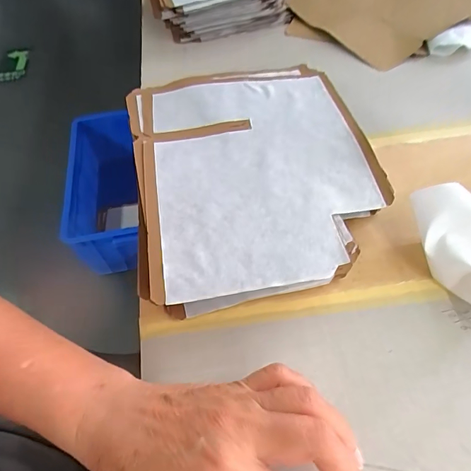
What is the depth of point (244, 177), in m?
0.338
